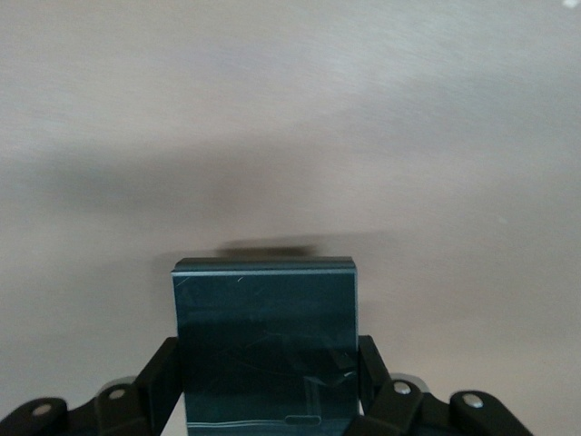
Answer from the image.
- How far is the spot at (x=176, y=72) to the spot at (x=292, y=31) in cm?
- around 5.0cm
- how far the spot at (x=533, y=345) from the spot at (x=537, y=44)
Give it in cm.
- around 15.5cm
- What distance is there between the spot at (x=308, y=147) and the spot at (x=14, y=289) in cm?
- around 14.9cm
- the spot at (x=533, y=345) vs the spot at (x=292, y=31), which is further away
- the spot at (x=533, y=345)
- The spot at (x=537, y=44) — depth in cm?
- around 15.0cm
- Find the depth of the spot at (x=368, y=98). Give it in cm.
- around 15.0cm
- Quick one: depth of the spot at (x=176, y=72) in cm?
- around 14.1cm
